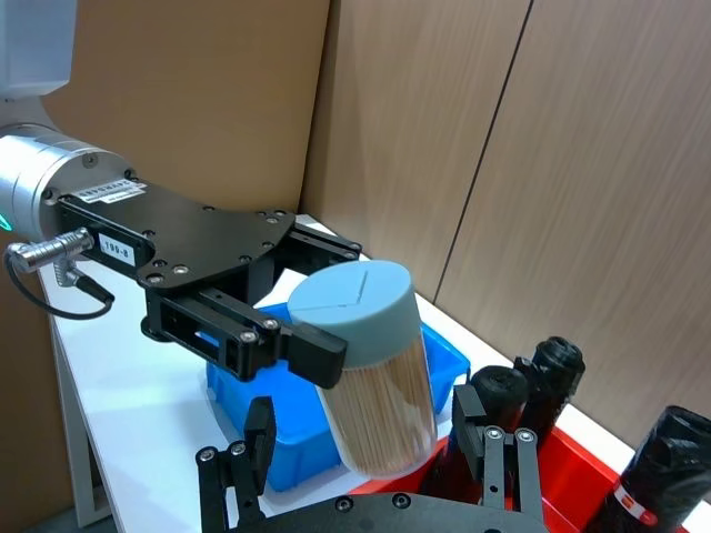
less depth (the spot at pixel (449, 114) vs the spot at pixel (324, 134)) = spot at pixel (449, 114)
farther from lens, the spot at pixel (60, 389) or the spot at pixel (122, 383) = spot at pixel (60, 389)
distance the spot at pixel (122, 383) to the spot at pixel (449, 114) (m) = 0.545
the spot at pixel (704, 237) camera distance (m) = 0.432
